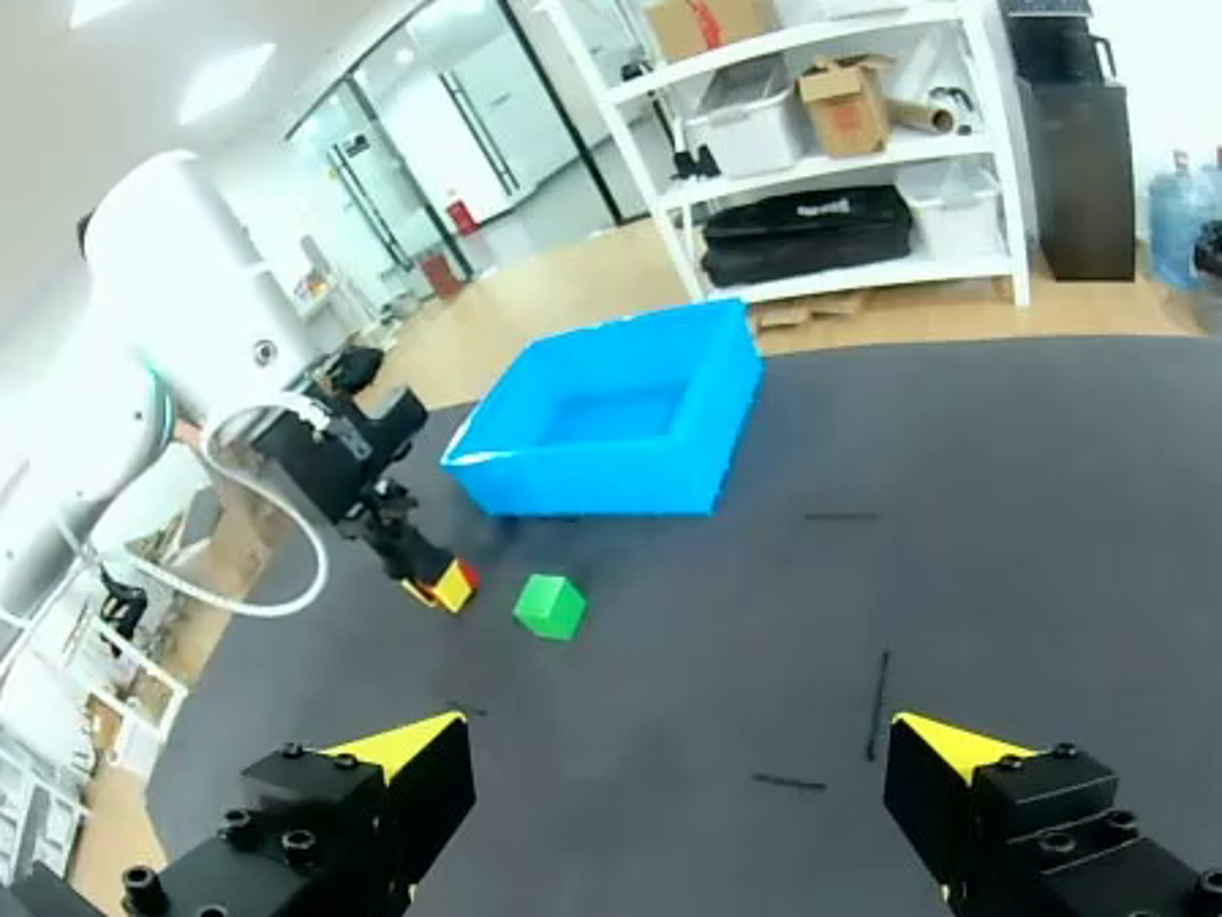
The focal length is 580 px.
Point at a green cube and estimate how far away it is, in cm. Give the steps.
Pixel: (551, 605)
Edge pixels: (521, 593), (583, 620)
Apparent size = √((583 − 521)² + (620 − 593)²) = 68 px
Real size ≈ 4.5 cm
Distance = focal length × real size / apparent size = 580 × 4.5 / 68 = 38.4 cm
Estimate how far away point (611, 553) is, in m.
0.402
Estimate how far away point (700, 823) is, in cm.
25.4
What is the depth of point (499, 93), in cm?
284.2
